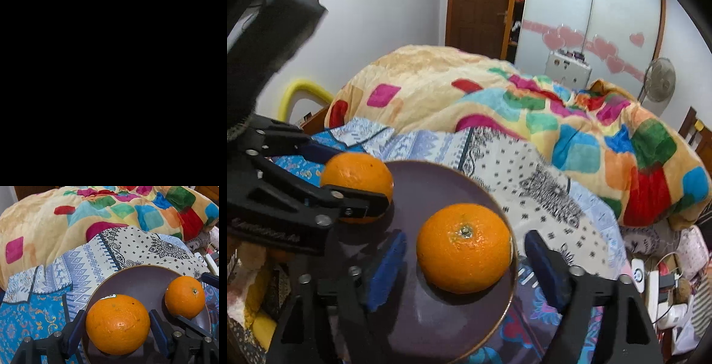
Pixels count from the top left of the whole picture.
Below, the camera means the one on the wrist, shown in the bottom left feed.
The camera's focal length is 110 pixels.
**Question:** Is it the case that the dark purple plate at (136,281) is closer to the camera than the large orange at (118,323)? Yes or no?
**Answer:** No.

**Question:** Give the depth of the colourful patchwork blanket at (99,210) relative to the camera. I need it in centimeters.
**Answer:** 35.5 cm.

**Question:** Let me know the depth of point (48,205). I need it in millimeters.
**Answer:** 382 mm.

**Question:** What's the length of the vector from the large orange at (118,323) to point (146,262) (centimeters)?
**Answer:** 17.7 cm.

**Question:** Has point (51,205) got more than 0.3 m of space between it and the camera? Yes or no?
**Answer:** Yes.

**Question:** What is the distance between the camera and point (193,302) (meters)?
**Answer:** 0.107 m.

